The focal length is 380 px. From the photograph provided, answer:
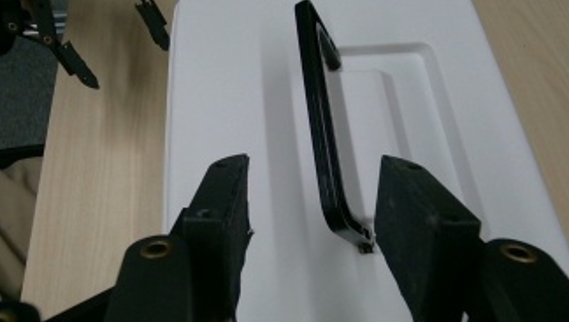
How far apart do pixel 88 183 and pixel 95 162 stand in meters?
0.020

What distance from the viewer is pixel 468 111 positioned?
0.194m

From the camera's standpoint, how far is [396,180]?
0.295ft

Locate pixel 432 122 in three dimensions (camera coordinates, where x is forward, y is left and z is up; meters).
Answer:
(0.198, -0.076, 0.020)

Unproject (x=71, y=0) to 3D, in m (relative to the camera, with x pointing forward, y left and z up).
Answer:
(0.414, 0.237, 0.178)

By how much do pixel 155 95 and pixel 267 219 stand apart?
0.798 feet

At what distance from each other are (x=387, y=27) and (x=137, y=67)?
26.1 centimetres

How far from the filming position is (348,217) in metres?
0.137

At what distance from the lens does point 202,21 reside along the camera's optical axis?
21.5cm

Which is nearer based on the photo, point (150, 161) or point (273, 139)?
point (273, 139)

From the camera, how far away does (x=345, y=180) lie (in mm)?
179

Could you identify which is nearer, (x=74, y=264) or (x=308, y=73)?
(x=308, y=73)

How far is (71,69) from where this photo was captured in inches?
11.29

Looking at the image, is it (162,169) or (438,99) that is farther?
(162,169)

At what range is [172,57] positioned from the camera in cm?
20.8

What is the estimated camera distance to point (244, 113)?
0.191 meters

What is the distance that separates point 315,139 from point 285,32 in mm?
95

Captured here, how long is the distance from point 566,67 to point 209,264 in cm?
44.9

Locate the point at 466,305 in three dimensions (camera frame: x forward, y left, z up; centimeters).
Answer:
(7.5, -3.6, -2.8)

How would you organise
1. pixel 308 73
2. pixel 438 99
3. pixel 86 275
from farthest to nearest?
pixel 86 275, pixel 438 99, pixel 308 73

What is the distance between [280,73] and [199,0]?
0.231ft

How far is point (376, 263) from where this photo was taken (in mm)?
162

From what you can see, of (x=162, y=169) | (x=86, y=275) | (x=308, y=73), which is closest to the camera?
(x=308, y=73)
